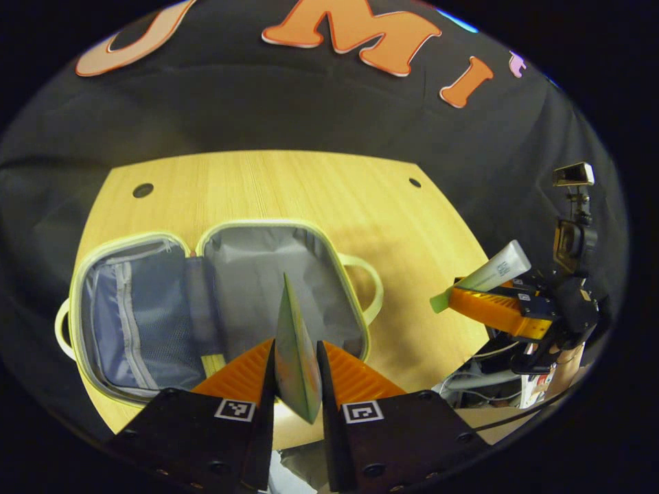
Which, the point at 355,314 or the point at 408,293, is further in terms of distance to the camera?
the point at 408,293

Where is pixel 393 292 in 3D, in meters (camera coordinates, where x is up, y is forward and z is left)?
(-0.106, 0.436, -0.136)

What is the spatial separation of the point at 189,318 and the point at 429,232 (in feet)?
2.05

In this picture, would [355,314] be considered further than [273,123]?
No

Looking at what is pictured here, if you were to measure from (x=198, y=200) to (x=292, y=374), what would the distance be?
0.46m

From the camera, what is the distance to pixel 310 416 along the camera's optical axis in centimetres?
7.2

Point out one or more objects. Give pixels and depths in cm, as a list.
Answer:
- light wooden tabletop (300,185): 53.5 cm

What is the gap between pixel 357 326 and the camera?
1.009 ft

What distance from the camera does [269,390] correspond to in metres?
0.08

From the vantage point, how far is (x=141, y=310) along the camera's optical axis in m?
0.22

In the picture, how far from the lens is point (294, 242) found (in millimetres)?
406

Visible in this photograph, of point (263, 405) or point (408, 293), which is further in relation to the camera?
point (408, 293)

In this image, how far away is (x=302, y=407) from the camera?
0.249 ft

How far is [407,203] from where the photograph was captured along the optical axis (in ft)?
2.13

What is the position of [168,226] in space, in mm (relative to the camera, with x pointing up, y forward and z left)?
(50, 351, 318)

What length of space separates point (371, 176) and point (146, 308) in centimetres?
70.2

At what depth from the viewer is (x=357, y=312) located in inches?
12.42

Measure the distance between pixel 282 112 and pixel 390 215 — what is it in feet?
1.36
